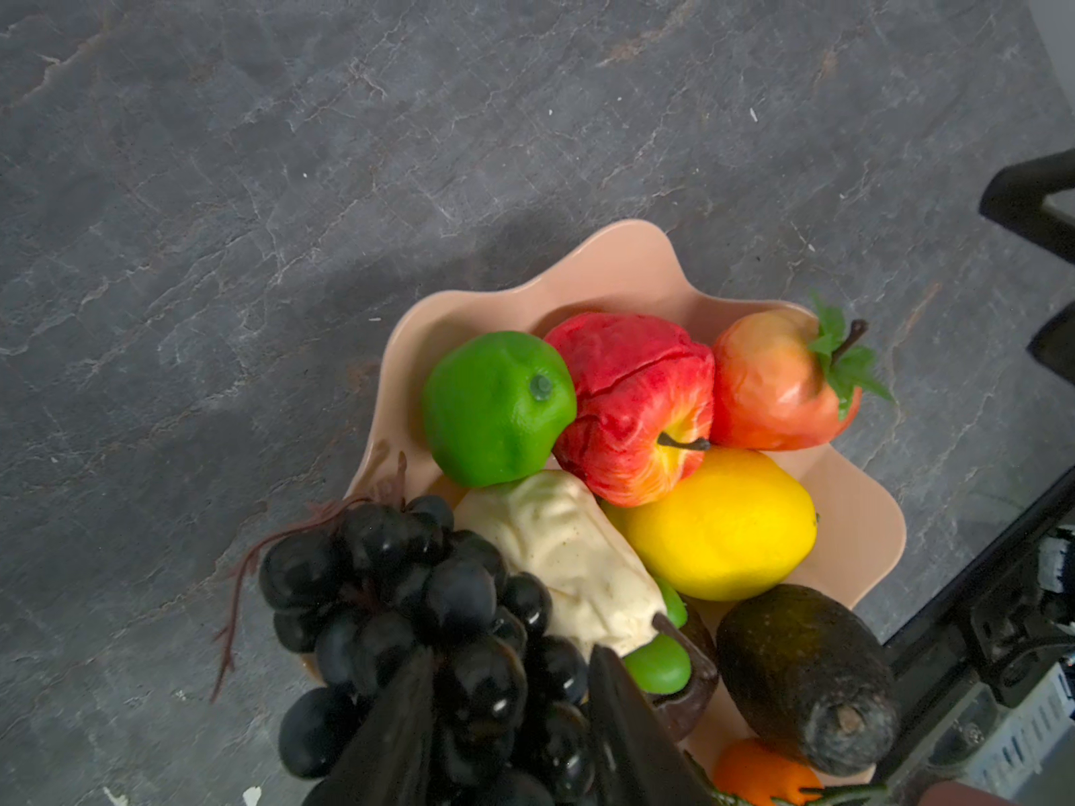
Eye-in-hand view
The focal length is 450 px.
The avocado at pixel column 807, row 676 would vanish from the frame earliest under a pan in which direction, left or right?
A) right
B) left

B

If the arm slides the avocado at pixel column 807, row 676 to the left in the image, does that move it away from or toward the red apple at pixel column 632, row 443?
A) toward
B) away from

A

